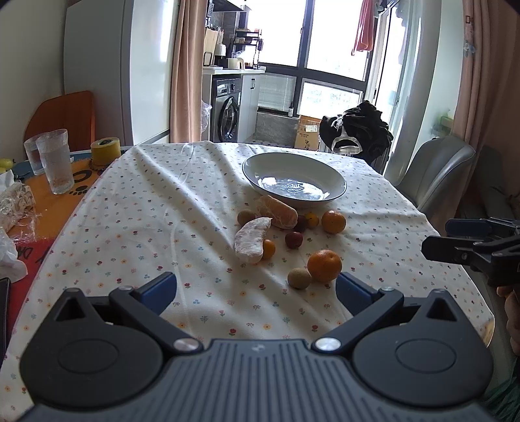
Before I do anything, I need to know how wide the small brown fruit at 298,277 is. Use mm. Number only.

29

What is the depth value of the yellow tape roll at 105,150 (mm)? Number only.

487

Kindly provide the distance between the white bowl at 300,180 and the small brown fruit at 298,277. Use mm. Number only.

276

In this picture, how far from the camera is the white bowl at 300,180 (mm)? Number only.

505

